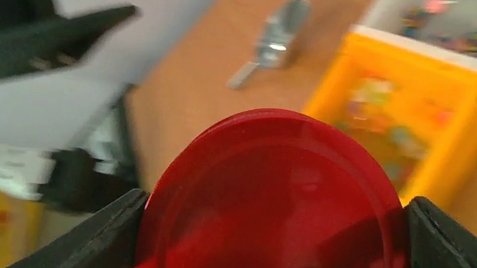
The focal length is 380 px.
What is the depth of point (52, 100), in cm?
80.1
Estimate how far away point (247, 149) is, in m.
0.088
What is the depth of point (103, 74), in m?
0.811
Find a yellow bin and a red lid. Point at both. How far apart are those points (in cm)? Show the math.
Yellow bin: at (423, 78), depth ~ 33.2 cm
Red lid: at (272, 216), depth ~ 8.7 cm
Gap across the image ~ 13.6 cm
Depth gap = 33.2 - 8.7 = 24.5 cm
Total distance = sqrt(gap across the image**2 + depth gap**2) = sqrt(13.6**2 + 24.5**2) = 28.0 cm
